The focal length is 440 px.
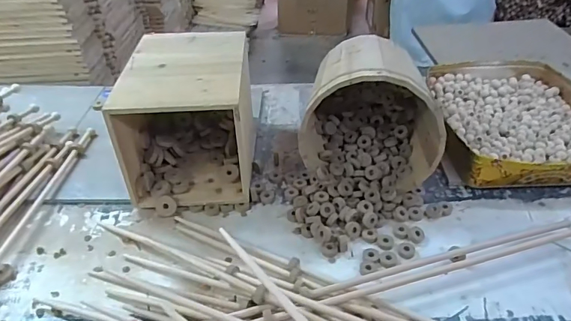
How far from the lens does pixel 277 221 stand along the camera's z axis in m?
0.729

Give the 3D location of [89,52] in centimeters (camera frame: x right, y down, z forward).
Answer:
(-53.4, -29.3, 118.9)

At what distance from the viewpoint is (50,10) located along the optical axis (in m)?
1.062

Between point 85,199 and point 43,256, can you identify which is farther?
point 85,199

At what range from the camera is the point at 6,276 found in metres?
0.642

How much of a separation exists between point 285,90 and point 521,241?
2.008ft

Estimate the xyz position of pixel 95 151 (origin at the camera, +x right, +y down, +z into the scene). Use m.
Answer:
(-0.377, -0.019, 0.866)

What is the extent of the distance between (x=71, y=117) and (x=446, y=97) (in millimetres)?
806

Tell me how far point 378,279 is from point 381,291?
0.066ft

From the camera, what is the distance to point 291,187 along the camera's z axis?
782 millimetres

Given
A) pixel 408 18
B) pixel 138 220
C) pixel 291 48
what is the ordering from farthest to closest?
pixel 291 48, pixel 408 18, pixel 138 220

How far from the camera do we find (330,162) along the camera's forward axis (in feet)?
2.537

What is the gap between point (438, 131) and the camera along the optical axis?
2.189 ft

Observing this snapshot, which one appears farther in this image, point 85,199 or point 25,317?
point 85,199

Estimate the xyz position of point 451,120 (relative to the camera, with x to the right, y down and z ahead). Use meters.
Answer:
(0.331, -0.080, 0.870)

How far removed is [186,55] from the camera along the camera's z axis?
76.1cm

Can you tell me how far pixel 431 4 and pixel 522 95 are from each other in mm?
1359

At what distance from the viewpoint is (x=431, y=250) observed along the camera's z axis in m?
0.661

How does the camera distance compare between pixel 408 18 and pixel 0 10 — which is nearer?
pixel 0 10

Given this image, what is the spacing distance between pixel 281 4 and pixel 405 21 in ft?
2.462

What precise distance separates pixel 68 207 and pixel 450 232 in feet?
2.114

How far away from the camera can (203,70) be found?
707 millimetres

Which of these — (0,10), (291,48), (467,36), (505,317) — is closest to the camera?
(505,317)
